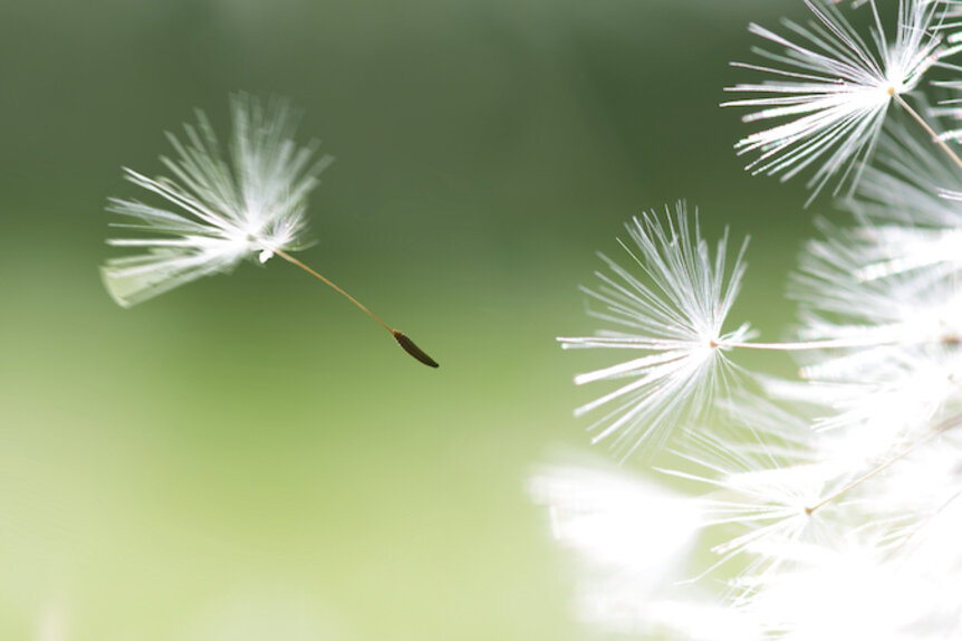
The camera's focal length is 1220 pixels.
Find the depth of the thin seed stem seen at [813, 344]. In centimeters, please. Approximately 4.2 centimeters.
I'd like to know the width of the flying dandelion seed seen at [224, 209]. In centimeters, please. Approximately 1.0 centimeters.
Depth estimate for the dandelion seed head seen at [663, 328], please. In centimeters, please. Approximately 4.7 centimeters.
